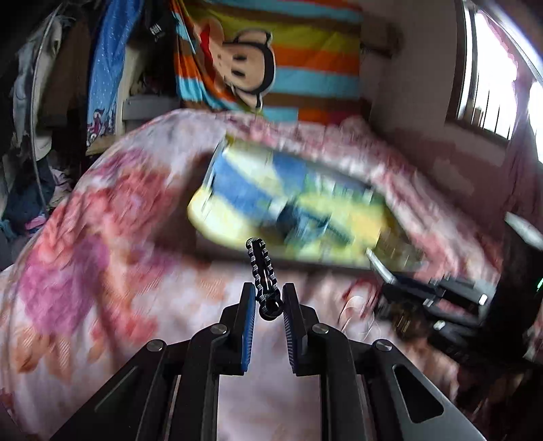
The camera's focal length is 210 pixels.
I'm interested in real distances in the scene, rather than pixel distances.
the spot at <363, 359> to the spot at <351, 100> dist: 1.836 m
the spot at <351, 100> distance to camera: 1.337 m
range to the spot at <222, 231>: 0.219 m
the spot at <231, 348> distance from the spot at <163, 290>: 0.118 m
the spot at <363, 359> distance to camera: 0.061 m
the spot at <163, 290> range from camera: 0.158 m
distant one of the spot at <359, 224>, the spot at <231, 348>: the spot at <359, 224>
the spot at <344, 137> depth: 1.296 m
